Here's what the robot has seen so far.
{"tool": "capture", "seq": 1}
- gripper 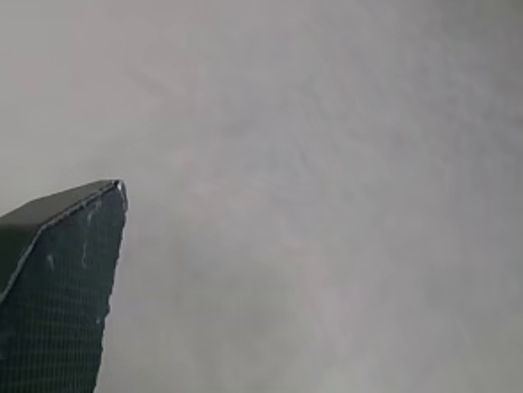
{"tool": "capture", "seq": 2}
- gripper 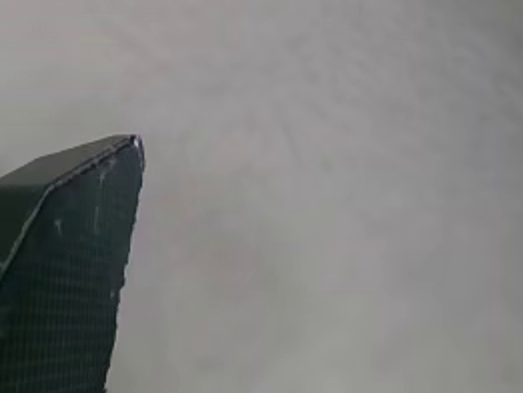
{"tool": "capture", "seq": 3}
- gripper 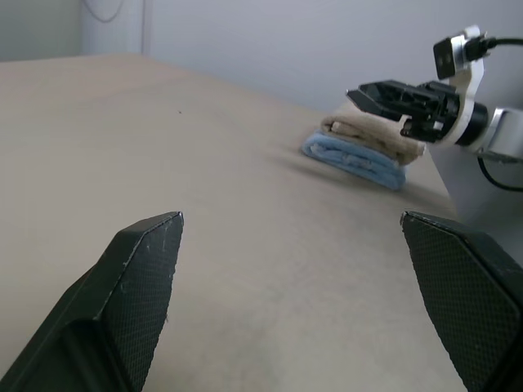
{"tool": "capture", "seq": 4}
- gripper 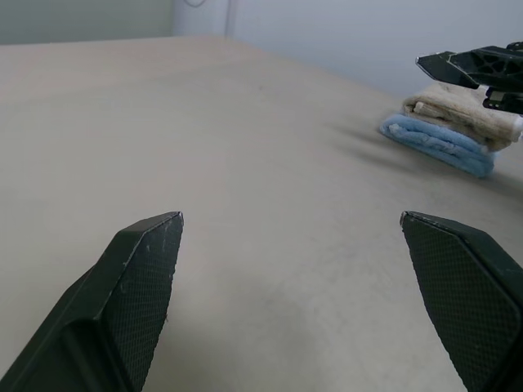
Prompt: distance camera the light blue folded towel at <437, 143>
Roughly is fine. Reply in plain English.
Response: Around 424 mm.

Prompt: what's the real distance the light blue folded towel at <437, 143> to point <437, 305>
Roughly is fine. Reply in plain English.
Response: Somewhere around 403 mm.

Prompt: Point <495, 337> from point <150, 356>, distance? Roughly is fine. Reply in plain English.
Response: My estimate is 73 mm.

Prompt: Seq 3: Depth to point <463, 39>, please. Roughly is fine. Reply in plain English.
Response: I'd say 327 mm.

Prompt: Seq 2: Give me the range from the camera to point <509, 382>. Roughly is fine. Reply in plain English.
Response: Its depth is about 224 mm.

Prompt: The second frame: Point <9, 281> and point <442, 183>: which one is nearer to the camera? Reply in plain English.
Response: Should be point <9, 281>.

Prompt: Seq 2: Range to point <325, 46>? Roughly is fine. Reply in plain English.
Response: The depth is 270 mm.

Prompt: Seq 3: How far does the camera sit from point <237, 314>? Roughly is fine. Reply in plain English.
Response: It's roughly 207 mm from the lens.

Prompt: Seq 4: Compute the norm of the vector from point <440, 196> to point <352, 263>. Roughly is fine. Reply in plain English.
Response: Straight line: 178 mm.

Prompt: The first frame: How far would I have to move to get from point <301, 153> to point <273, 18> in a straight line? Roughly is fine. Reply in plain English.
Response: Close to 70 mm.

